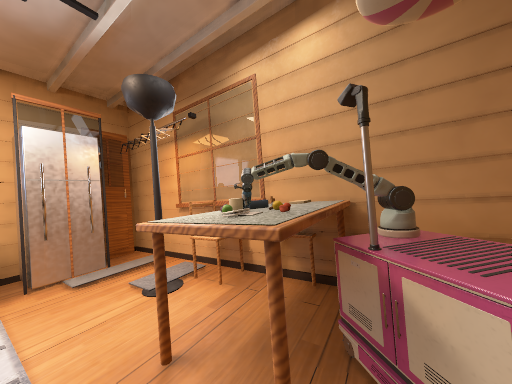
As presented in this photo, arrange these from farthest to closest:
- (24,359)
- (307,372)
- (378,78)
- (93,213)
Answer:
(93,213) → (378,78) → (24,359) → (307,372)

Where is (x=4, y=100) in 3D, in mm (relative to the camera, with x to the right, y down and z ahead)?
(-3311, -1205, 2648)

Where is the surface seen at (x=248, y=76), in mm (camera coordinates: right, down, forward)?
(-87, -1336, 2327)

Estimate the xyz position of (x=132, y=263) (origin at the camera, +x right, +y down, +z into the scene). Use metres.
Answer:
(-1.776, 1.028, 2.893)

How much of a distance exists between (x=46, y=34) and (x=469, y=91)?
3941 mm

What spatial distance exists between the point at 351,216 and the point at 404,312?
1.134 metres

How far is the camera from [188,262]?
277.5 centimetres

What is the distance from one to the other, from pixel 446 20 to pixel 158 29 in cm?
261.7

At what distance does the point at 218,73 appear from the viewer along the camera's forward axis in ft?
8.527

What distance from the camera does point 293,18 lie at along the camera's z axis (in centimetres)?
202.5

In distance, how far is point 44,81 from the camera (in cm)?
297.0

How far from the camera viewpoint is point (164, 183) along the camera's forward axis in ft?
10.904

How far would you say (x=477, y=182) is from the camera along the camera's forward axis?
135.3cm

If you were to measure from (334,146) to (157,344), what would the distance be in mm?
2010

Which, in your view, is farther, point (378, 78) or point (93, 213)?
point (93, 213)

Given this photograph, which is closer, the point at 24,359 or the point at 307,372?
the point at 307,372

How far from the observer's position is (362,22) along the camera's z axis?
5.559 feet

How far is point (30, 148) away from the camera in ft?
7.553

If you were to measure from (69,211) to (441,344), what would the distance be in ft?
11.472

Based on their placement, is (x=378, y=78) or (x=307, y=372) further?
(x=378, y=78)

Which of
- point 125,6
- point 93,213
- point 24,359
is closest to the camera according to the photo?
point 24,359

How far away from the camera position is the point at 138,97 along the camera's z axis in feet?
6.290

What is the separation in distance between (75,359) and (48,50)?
3.260 m
